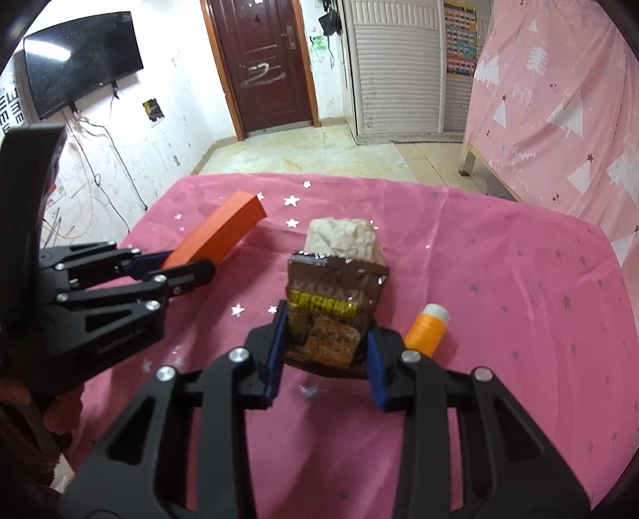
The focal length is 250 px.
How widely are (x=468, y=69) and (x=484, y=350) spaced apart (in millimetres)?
2242

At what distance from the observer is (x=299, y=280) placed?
0.107 meters

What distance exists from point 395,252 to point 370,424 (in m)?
0.115

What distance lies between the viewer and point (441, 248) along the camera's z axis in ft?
0.549

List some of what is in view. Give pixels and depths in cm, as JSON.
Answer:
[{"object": "scuffed white wall", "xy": [175, 92], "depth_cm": 152.7}]

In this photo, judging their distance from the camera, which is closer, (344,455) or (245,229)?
(344,455)

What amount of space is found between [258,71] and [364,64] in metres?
1.122

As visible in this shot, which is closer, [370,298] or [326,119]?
[370,298]

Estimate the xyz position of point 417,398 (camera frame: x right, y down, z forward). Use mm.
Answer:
(26, 41, 57)

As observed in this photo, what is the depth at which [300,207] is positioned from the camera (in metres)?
0.218

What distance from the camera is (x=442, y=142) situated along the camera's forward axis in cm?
181.0

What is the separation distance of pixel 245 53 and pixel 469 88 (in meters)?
2.059

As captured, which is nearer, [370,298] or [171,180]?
[370,298]

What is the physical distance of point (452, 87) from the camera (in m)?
1.467

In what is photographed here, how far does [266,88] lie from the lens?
79.08 inches

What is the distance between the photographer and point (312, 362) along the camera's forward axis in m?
0.104

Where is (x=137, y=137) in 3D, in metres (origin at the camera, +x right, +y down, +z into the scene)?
(-1.250, -0.770, 1.166)

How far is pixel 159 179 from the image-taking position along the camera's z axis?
1443 mm
